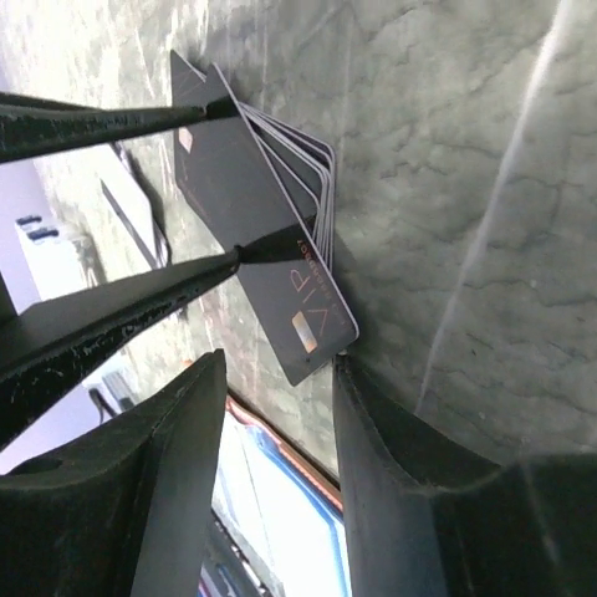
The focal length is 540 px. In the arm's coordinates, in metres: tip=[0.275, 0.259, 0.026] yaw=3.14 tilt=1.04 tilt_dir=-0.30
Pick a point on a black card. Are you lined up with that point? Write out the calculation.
Black card: at (231, 187)
Where the gripper would land if lowered vertically: (319, 346)
Gap right in the picture ≈ -0.047 m
Gap up in the picture ≈ 0.032 m
Picture right, in the arm's axes = (cos(yaw), sin(yaw)) = (cos(3.14), sin(3.14)) = (-1.000, 0.002)
Picture up, in the arm's axes = (-sin(yaw), cos(yaw)) = (-0.002, -1.000)
Move = gap right × picture right + gap up × picture up = -0.047 × (-1.000, 0.002) + 0.032 × (-0.002, -1.000) = (0.047, -0.032) m
Target = tip + move = (0.275, 0.259) + (0.047, -0.032) = (0.322, 0.227) m
Length of the move = √(0.047² + (-0.032)²) = 0.057 m
Lined up (within 0.02 m)? 0.057 ≥ 0.02, so no
